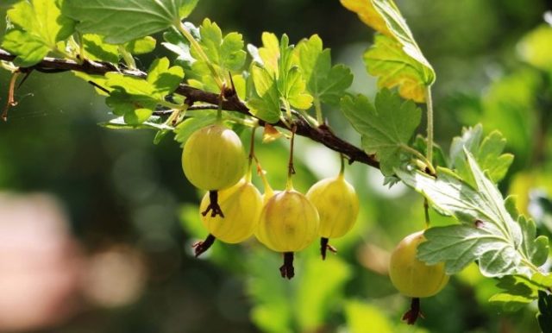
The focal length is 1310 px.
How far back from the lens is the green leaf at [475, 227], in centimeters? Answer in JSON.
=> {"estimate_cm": 33.8}
